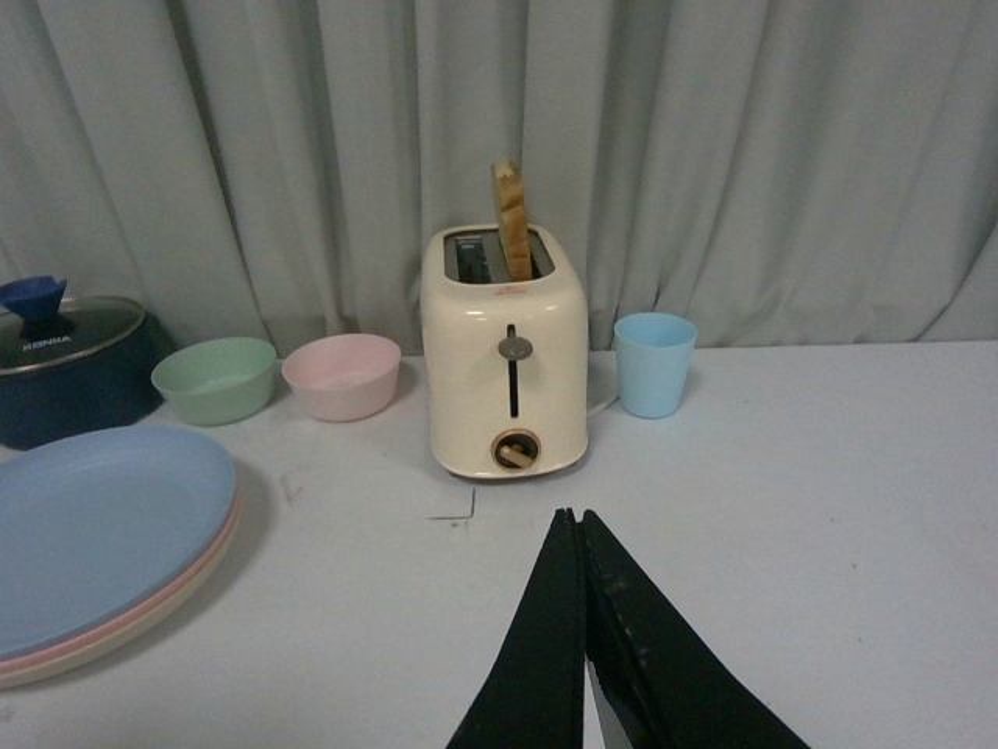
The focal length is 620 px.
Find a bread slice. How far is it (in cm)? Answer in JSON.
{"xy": [507, 188], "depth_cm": 49.2}
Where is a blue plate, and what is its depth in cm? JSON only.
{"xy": [109, 511], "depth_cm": 49.0}
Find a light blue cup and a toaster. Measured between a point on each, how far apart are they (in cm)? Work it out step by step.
Light blue cup: at (652, 375), depth ≈ 57.0 cm
Toaster: at (504, 342), depth ≈ 43.2 cm
Difference across the image ≈ 13.9 cm
Depth difference = 57.0 - 43.2 = 13.8 cm
Total distance = √(difference across the image² + depth difference²) = √(13.9² + 13.8²) = 19.6 cm
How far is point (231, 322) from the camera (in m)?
0.679
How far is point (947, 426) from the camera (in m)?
0.574
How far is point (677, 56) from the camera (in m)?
0.521
